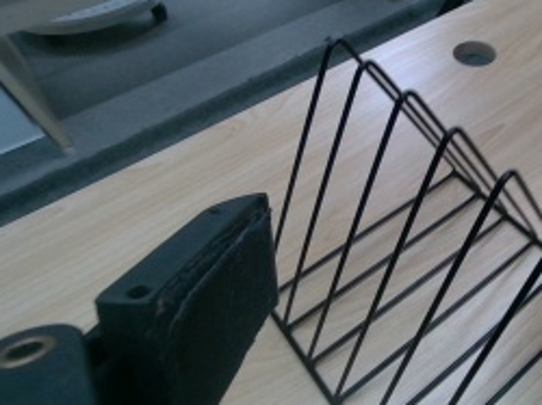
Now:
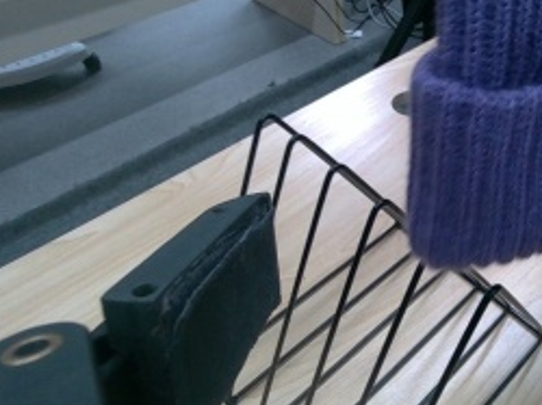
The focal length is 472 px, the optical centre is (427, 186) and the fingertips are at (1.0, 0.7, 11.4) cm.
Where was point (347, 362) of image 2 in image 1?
[401, 302]
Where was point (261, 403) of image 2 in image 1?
[315, 334]
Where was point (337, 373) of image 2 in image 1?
[389, 312]
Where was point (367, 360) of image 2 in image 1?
[421, 301]
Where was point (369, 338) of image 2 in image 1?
[424, 280]
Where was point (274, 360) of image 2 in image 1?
[329, 293]
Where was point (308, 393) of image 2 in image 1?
[362, 327]
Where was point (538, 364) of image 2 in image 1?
out of view
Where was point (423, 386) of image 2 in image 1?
[476, 331]
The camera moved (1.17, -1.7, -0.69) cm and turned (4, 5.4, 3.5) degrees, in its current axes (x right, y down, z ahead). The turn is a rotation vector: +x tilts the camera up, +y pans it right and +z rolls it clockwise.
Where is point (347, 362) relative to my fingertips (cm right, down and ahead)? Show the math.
Match in image 1: (401, 302)
Lens distortion: small, but the point shifts too little to triangulate reliably
Estimated depth ≈ 33.7 cm
Right of the camera = (x - centre x) · depth / focal length = (347 - 427) · 33.7 / 472 = -5.7 cm
Down from the camera = (y - centre y) · depth / focal length = (362 - 186) · 33.7 / 472 = 12.6 cm
From the fingertips = (right, down, depth) - fingertips = (-5.7, 12.6, 33.7) - (1.0, 0.7, 11.4) = (-6.7, 11.9, 22.3) cm
Between the fingers? no
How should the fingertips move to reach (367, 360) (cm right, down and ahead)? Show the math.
Match in image 1: (421, 301)
Lens distortion: small
Without the rotation = (421, 301) rotated by (-4, -5.4, -3.5) degrees = (384, 339)
Shift in y = 339 - 360 = -21 px
Pixels from centre = 339 - 186 = 153 px
Depth = (focal length · move down - pixels from centre · move ahead) / shift = (472 · (-1.7) - 153 · (-0.69)) / (-21) = (-802.4 - (-105.57)) / (-21) = -696.83 / (-21) = 33.2 cm
Right of the camera = (x - centre x) · depth / focal length = (367 - 427) · 33.2 / 472 = -4.2 cm
Down from the camera = (y - centre y) · depth / focal length = (360 - 186) · 33.2 / 472 = 12.2 cm
From the fingertips = (right, down, depth) - fingertips = (-4.2, 12.2, 33.2) - (1.0, 0.7, 11.4) = (-5.2, 11.5, 21.8) cm
Between the fingers? no
